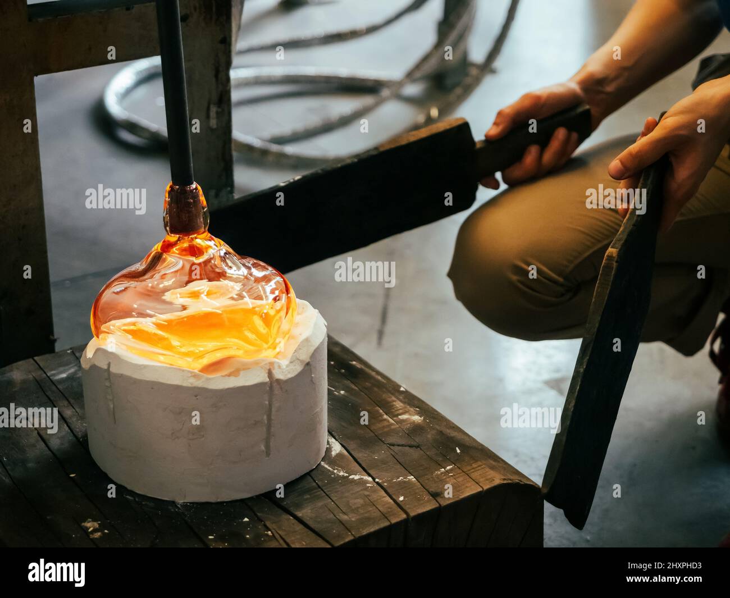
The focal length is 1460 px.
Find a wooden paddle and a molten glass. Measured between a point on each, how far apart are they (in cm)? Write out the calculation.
Wooden paddle: pixel (603, 356), depth ≈ 125.9 cm
Molten glass: pixel (195, 297), depth ≈ 123.0 cm
Difference across the image ≈ 35.3 cm
Depth difference = 125.9 - 123.0 = 2.9 cm
Straight-line distance = sqrt(difference across the image^2 + depth difference^2) = sqrt(35.3^2 + 2.9^2) = 35.4 cm
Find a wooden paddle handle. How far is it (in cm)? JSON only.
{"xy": [528, 137], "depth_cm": 152.9}
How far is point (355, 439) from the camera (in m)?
1.310
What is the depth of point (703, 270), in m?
1.543
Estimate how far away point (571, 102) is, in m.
1.547
